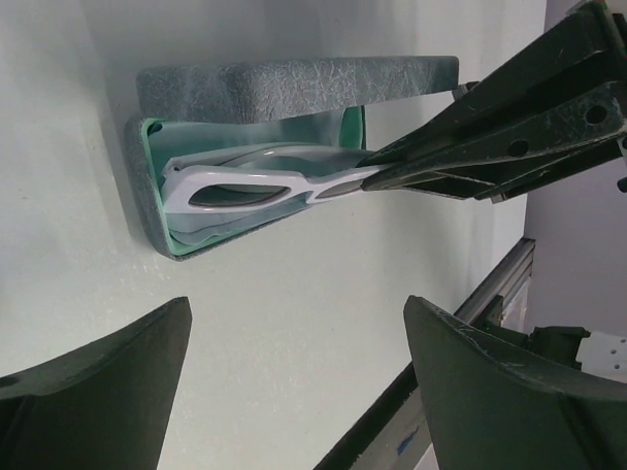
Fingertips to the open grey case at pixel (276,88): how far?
73 millimetres.

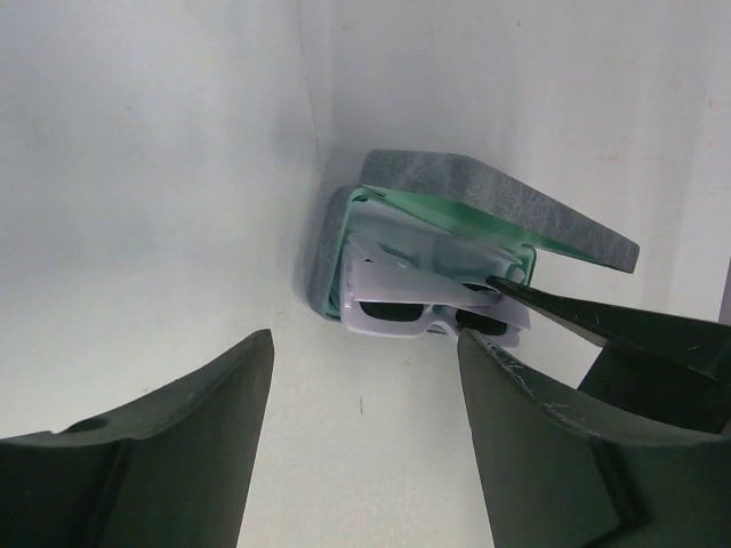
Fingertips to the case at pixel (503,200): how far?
76 millimetres.

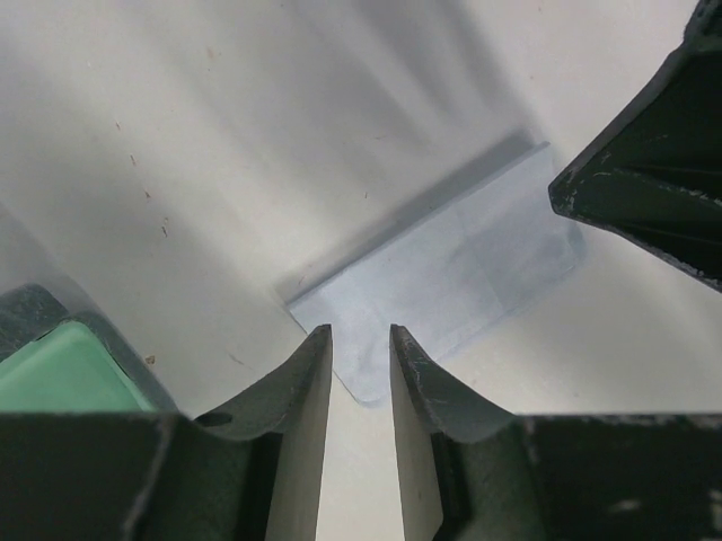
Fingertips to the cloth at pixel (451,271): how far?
76 millimetres.

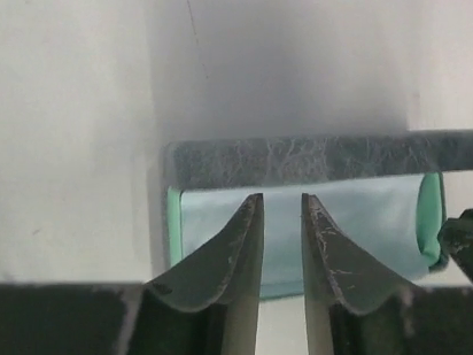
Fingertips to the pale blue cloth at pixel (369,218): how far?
129 millimetres.

